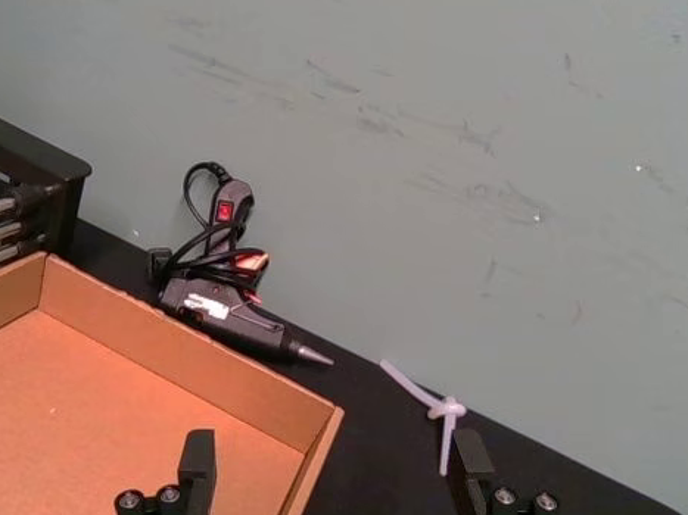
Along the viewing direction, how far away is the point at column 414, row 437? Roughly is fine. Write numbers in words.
thirty-eight centimetres
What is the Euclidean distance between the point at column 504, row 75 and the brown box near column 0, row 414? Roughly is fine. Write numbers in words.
thirty-three centimetres
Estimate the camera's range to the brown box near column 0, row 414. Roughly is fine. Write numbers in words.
twenty-seven centimetres
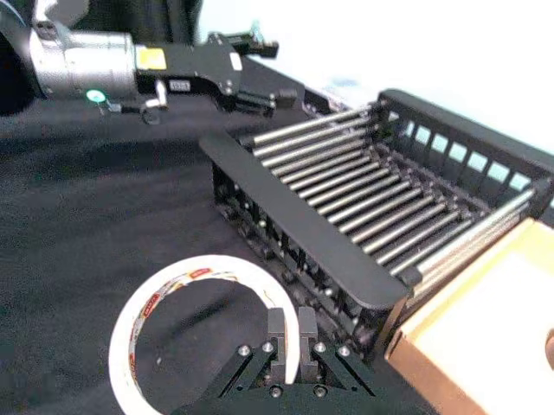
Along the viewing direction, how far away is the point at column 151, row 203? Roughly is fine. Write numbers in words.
thirty-seven centimetres
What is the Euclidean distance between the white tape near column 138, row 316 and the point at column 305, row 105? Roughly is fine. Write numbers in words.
forty-seven centimetres
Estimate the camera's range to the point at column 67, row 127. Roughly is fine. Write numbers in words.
forty-nine centimetres
